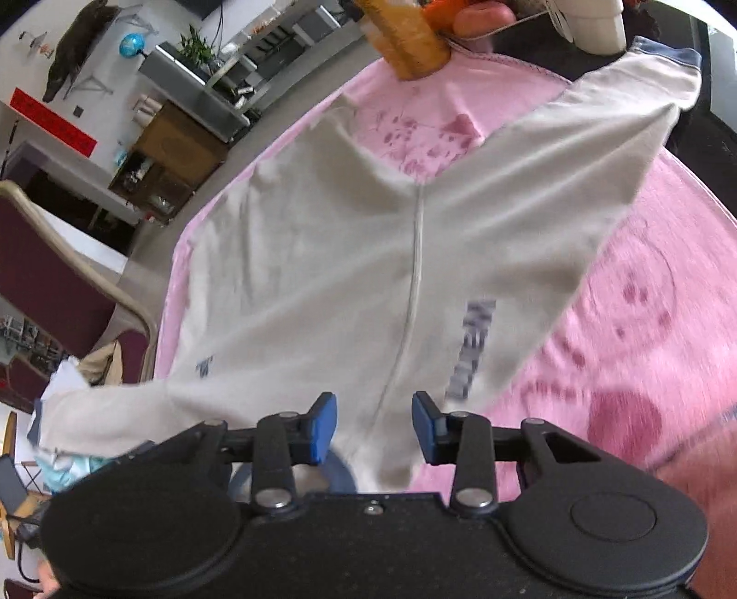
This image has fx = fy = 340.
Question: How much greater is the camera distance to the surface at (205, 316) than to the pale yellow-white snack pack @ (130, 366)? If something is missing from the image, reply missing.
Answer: missing

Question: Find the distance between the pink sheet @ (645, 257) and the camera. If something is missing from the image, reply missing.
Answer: Roughly 16.3 cm.

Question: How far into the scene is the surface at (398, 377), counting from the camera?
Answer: Maybe 23.1 cm.

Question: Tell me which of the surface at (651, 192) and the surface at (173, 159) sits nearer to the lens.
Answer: That would be the surface at (651, 192).

